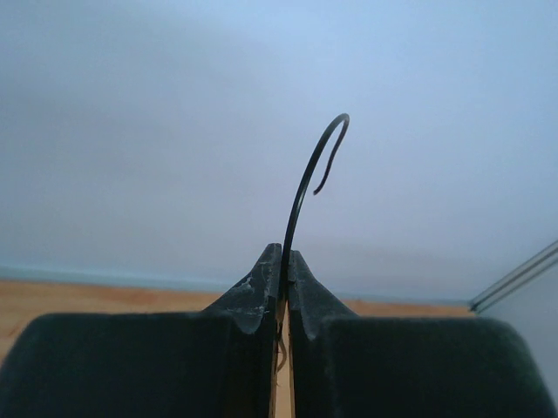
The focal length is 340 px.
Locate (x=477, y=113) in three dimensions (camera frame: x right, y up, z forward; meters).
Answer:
(0.276, 0.141, 0.482)

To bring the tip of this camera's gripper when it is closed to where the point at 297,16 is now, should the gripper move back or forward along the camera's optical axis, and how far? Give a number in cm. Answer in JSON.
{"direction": "forward", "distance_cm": 21.0}

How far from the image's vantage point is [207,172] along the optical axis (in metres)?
0.49

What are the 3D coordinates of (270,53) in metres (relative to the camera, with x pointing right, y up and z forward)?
(-0.015, 0.179, 0.383)

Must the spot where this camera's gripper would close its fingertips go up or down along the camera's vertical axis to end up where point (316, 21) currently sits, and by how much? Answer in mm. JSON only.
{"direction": "up", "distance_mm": 225}

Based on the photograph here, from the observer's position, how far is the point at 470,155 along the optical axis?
540 millimetres

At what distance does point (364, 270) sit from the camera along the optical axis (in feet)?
2.44

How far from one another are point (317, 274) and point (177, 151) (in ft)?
1.33

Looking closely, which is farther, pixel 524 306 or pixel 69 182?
pixel 524 306

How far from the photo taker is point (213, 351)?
32 mm

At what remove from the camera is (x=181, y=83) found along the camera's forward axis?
1.284 feet

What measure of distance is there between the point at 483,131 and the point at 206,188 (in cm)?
42.6

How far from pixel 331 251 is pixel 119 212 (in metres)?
0.39

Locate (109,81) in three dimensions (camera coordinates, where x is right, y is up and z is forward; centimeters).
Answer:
(-19.6, 14.7, 37.8)

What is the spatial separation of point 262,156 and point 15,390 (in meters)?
0.46

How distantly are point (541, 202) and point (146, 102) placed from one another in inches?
28.70

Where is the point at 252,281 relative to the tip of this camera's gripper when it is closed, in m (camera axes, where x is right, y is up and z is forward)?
(-0.009, -0.002, -0.048)

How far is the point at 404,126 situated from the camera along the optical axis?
48.0 centimetres

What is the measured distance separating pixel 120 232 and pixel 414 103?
48.6 centimetres

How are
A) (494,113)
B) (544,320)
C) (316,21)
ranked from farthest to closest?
(544,320) > (494,113) > (316,21)

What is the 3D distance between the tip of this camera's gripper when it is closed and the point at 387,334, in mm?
118

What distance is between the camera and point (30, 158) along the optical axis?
43.4 cm

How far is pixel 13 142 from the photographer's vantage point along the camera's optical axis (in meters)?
0.41

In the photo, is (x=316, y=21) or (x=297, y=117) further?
(x=297, y=117)

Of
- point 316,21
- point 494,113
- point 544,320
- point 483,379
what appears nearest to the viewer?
point 483,379

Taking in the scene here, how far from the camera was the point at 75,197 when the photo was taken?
48.9 cm
